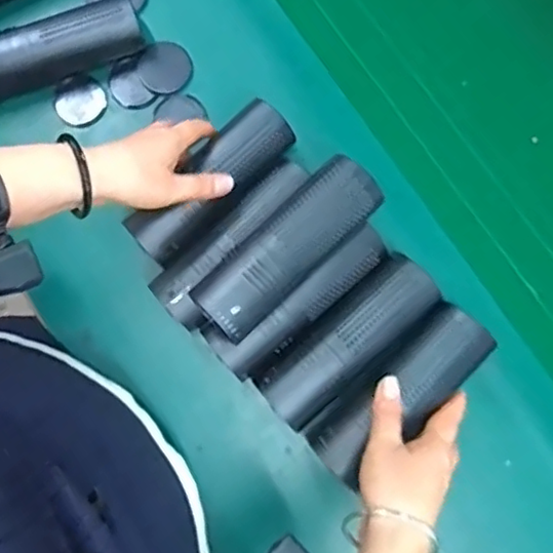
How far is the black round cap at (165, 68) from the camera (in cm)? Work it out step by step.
Edge pixels: (136, 68), (193, 68)
Actual size ≈ 5.4 cm
Size in pixels = 193 − 136 = 57 px
Focal length ≈ 650 px
Depth = focal length × actual size / size in pixels = 650 × 5.4 / 57 = 61.6 cm
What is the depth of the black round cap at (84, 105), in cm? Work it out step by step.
Edge pixels: (53, 101), (108, 101)
Actual size ≈ 5.2 cm
Size in pixels = 108 − 53 = 55 px
Depth = focal length × actual size / size in pixels = 650 × 5.2 / 55 = 61.5 cm
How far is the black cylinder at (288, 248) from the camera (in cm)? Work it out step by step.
Edge pixels: (211, 322), (366, 172)
Actual size ≈ 17.2 cm
Size in pixels = √((366 − 211)² + (322 − 172)²) = 216 px
Depth = focal length × actual size / size in pixels = 650 × 17.2 / 216 = 51.8 cm
